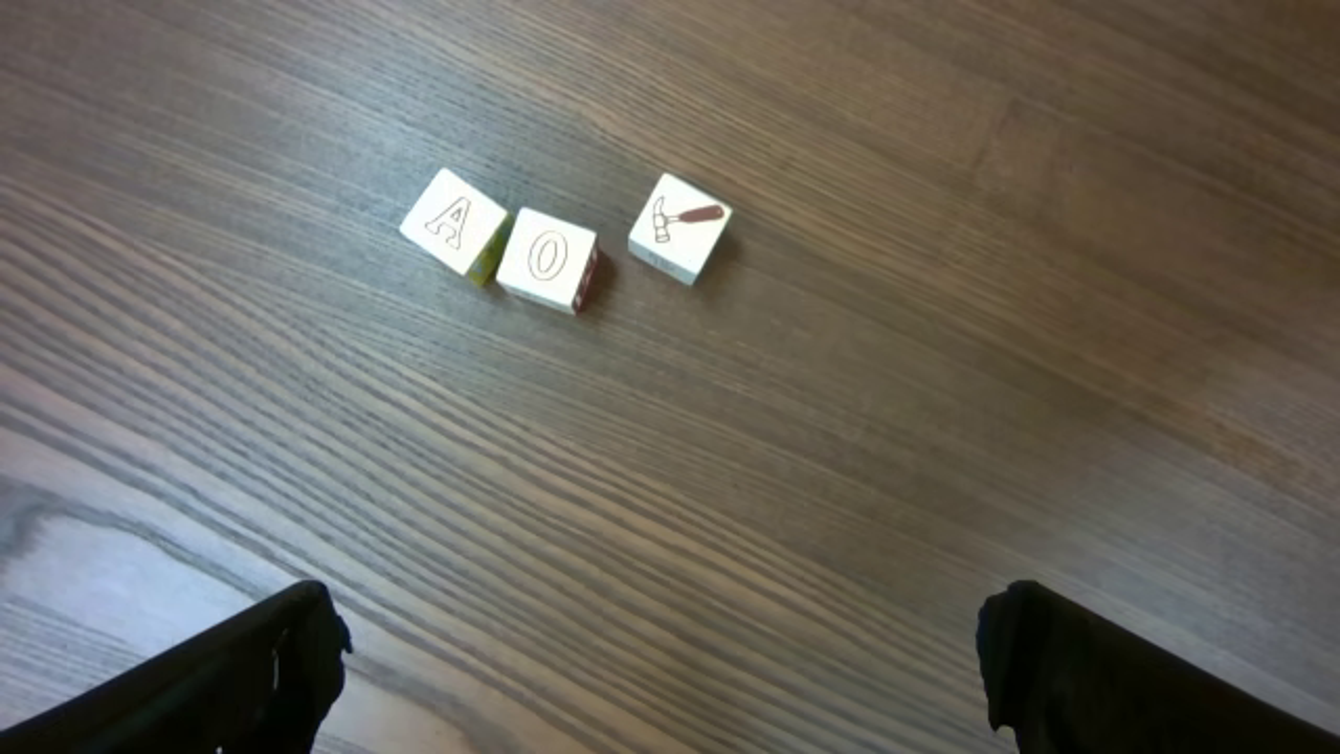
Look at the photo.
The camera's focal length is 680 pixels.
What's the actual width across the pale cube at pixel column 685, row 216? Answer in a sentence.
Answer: My estimate is 3.0 cm.
